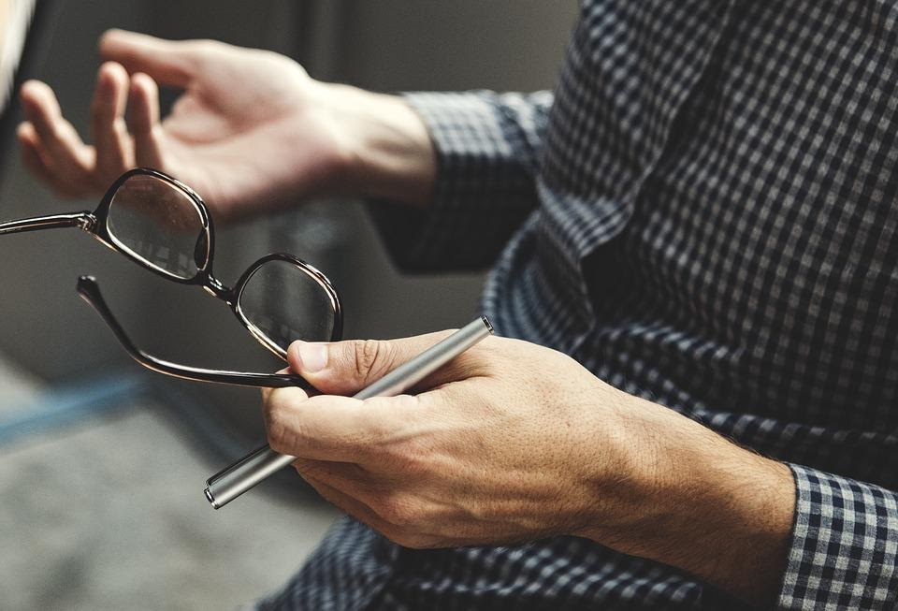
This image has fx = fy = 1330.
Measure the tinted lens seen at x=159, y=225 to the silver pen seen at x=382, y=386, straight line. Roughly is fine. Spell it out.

Thirteen centimetres

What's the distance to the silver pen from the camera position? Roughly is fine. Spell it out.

Fifty-two centimetres

